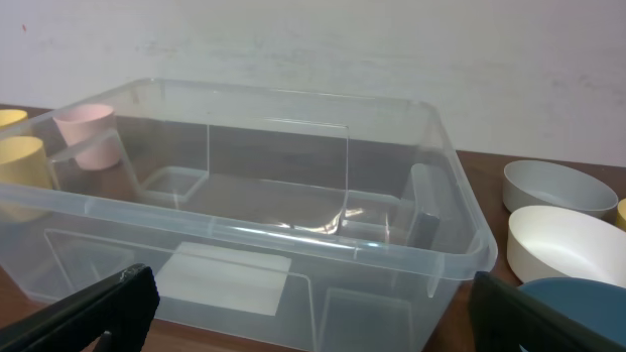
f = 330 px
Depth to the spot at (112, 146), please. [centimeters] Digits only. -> 36.6
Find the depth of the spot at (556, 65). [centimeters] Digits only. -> 47.4
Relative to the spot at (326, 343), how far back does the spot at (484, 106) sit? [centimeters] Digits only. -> 29.0
